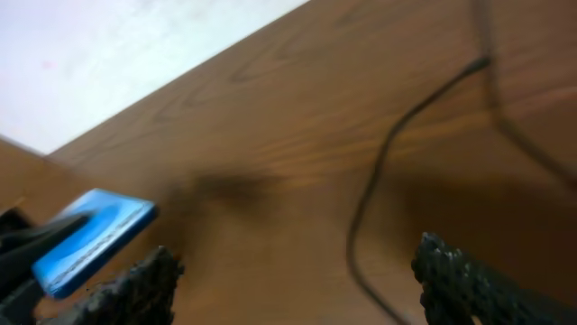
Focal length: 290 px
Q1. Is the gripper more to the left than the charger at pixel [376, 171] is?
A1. Yep.

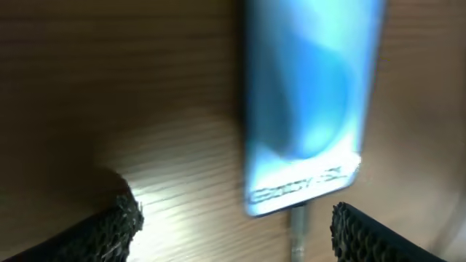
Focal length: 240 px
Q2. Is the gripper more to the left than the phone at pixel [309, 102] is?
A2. Yep.

